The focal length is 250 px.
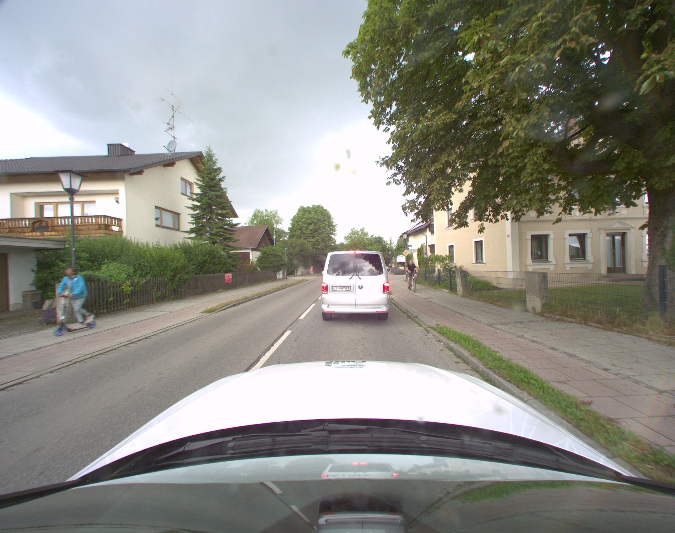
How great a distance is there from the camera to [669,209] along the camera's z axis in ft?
16.4

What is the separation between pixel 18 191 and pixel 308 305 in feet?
59.7

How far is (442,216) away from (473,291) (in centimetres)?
1099

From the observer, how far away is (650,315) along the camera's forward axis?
471 centimetres

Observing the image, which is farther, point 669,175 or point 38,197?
point 38,197

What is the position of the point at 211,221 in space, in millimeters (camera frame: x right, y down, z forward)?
(-9017, -3009, 17478)

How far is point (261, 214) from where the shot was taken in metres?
48.4

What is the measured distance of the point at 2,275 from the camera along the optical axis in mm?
9882

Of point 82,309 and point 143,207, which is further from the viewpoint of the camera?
point 143,207

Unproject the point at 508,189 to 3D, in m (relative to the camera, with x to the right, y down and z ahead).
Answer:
(3.78, -1.69, 5.75)

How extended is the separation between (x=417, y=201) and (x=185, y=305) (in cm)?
933

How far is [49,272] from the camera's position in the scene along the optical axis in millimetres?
10563

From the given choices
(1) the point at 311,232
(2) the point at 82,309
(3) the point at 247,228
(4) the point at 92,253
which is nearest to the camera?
(2) the point at 82,309

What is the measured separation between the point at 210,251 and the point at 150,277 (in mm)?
5100

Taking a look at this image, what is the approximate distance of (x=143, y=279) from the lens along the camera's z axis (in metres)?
10.6

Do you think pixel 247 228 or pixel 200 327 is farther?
pixel 247 228

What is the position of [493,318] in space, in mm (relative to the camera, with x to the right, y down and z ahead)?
(3907, 1362, 6504)

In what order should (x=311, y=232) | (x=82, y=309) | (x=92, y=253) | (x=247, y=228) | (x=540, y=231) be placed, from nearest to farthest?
(x=82, y=309), (x=92, y=253), (x=540, y=231), (x=247, y=228), (x=311, y=232)

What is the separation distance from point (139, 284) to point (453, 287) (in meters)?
13.4

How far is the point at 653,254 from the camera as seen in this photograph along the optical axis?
17.1ft

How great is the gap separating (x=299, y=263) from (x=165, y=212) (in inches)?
869

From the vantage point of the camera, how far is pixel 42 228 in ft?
43.2

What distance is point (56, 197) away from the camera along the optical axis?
1469 centimetres
